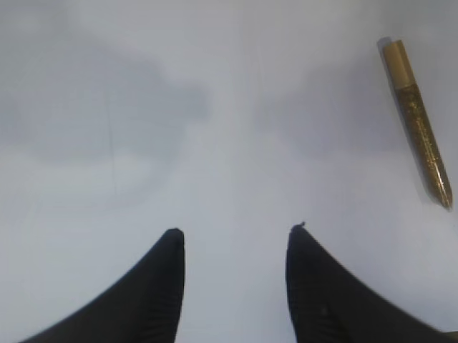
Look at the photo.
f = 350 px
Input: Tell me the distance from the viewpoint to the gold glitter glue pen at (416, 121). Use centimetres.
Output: 24.6 centimetres
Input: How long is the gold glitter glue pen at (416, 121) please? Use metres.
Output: 0.121 metres
